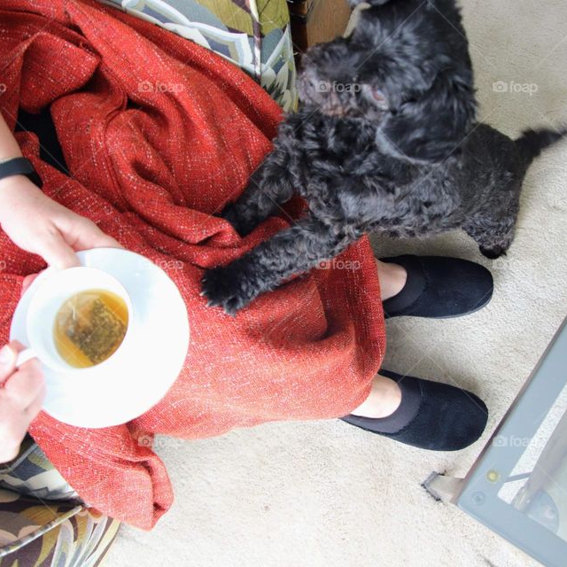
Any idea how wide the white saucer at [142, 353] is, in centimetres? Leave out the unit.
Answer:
14.6
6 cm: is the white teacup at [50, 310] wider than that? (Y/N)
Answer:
Y
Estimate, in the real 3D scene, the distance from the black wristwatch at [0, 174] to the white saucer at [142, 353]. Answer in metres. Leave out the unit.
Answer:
0.228
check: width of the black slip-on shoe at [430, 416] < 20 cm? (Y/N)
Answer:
Y
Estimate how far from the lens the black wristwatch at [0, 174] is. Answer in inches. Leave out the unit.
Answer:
23.3
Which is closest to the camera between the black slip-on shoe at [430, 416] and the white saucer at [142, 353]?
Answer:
white saucer
